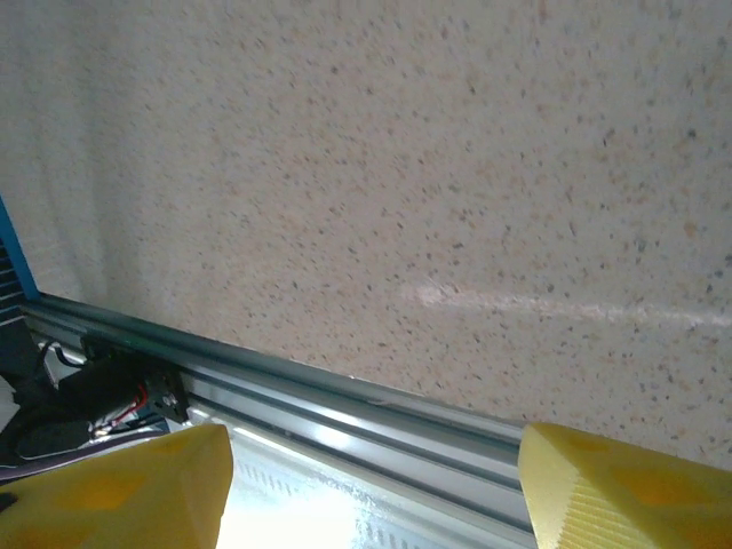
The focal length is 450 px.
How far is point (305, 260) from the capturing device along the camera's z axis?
29.0 centimetres

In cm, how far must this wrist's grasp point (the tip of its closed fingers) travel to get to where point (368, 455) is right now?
24.9

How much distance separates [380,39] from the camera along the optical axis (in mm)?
211

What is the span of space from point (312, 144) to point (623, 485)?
22.8cm

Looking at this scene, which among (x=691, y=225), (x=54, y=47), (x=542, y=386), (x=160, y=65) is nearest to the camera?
(x=691, y=225)

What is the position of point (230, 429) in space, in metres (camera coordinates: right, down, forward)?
(-0.130, 0.142, 0.422)

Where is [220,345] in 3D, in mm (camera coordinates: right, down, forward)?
(-132, 60, 400)

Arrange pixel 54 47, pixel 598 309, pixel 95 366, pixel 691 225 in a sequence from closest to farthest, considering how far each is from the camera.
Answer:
pixel 691 225
pixel 598 309
pixel 54 47
pixel 95 366

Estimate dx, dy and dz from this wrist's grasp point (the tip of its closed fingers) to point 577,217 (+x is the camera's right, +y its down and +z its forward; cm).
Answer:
(8.7, -6.1, 9.5)

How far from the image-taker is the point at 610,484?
0.211ft

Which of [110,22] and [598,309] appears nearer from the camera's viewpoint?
[598,309]

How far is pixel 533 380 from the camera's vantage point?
0.742 feet

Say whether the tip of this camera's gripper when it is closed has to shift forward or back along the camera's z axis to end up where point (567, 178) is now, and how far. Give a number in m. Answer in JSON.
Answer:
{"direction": "forward", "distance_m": 0.092}

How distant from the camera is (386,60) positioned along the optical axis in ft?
0.697

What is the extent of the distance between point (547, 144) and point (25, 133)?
52.1 cm

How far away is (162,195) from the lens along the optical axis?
35.8 cm

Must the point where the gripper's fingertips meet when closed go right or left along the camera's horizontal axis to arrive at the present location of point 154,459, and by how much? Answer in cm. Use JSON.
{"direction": "left", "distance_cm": 3.6}

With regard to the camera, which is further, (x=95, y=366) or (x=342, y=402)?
(x=95, y=366)

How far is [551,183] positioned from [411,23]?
0.312 feet

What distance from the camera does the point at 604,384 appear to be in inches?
8.12

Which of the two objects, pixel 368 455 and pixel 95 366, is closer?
pixel 368 455

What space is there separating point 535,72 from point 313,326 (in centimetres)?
20.2

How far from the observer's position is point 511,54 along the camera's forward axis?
0.181 metres

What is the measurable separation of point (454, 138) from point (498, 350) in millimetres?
108

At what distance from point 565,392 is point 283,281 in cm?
18.8

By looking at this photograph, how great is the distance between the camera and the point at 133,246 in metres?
0.414

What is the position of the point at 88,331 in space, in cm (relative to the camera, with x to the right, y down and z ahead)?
(-34.8, 6.5, 55.4)
